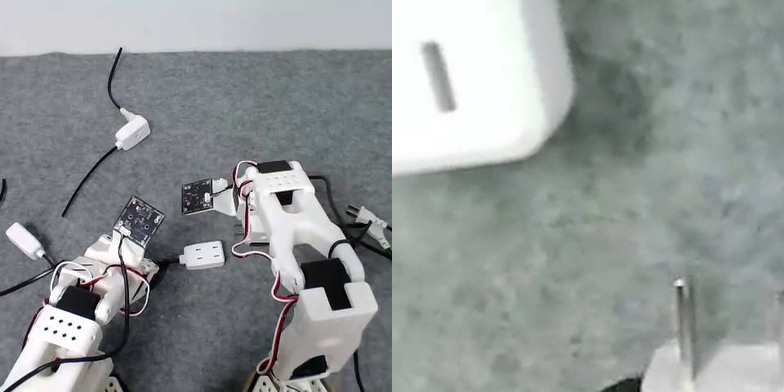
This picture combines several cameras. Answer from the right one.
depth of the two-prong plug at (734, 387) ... 4.2 in
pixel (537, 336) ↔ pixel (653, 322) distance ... 0.6 in
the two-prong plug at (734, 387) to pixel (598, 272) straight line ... 0.9 in
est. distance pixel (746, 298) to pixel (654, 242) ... 0.6 in
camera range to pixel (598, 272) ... 4.5 in
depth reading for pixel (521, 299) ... 4.6 in
